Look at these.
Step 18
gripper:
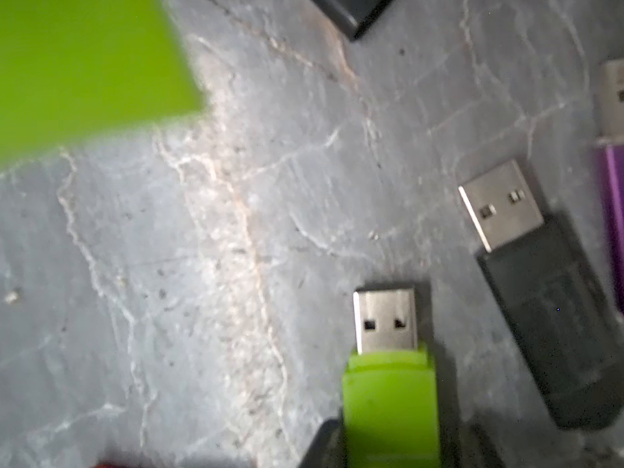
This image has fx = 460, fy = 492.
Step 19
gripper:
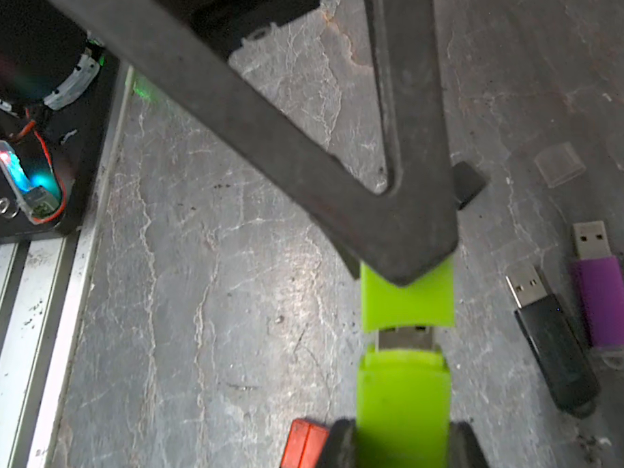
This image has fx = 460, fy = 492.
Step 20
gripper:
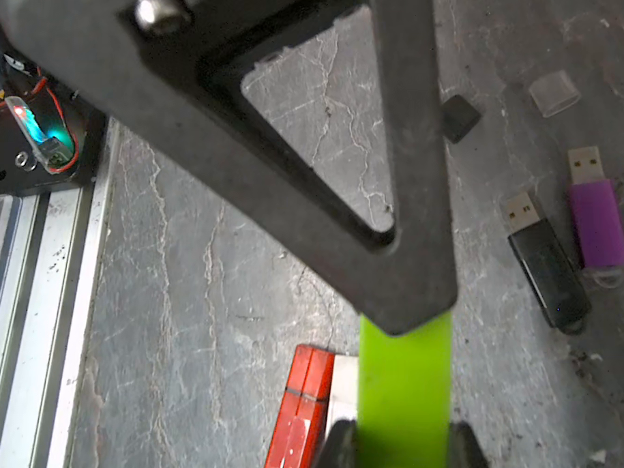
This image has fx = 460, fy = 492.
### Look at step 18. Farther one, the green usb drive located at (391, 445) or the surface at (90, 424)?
the surface at (90, 424)

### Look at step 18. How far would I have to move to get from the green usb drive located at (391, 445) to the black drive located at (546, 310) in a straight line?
0.038 m

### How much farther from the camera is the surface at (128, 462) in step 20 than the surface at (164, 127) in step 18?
0.129 m

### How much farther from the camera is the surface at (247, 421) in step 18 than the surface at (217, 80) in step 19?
0.033 m

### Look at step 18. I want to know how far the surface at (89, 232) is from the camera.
0.111 m

